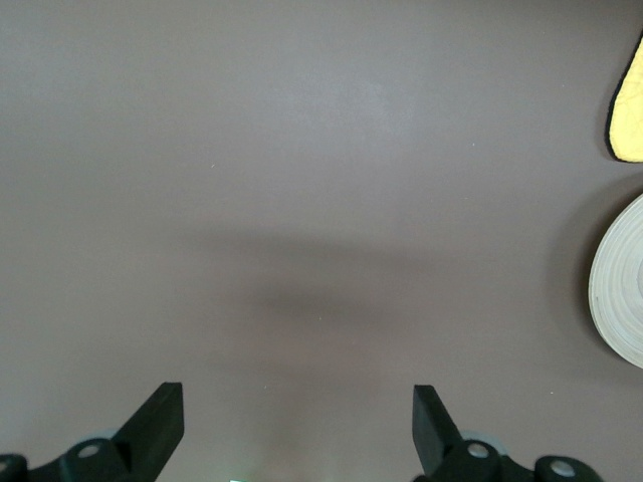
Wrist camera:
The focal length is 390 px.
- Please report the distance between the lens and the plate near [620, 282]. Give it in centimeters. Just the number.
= 55.2
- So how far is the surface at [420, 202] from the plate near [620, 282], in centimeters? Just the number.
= 30.9
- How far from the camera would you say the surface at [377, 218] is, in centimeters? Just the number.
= 56.5
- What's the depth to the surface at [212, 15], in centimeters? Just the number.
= 51.9
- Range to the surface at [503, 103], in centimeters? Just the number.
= 52.7
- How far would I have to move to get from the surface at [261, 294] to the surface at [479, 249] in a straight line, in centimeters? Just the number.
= 33.3
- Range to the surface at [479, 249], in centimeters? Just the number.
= 57.0
